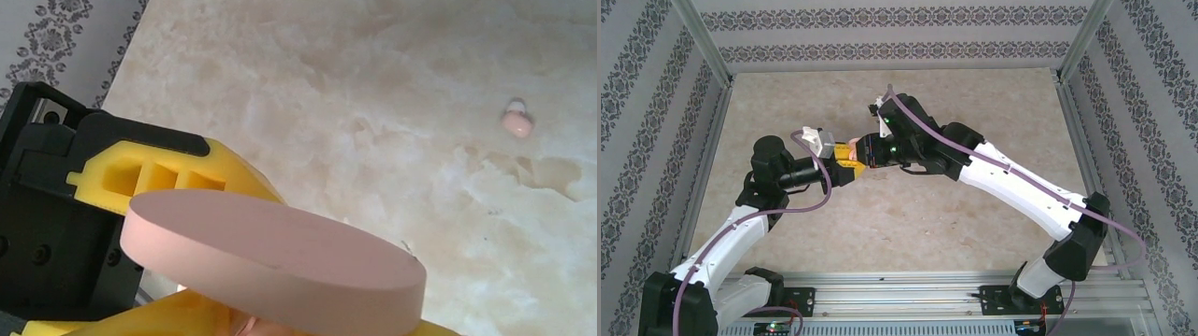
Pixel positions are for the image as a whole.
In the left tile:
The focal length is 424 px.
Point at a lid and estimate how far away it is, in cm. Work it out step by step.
Position in the image: (268, 254)
Endpoints: (127, 216), (421, 308)
Size in pixels = sqrt((421 - 127)^2 + (308 - 216)^2) = 308 px
Real size ≈ 5.2 cm
Distance = focal length * real size / size in pixels = 424 * 5.2 / 308 = 7.2 cm
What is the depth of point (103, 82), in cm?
66.3
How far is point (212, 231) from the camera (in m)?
0.071
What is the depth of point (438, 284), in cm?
32.3
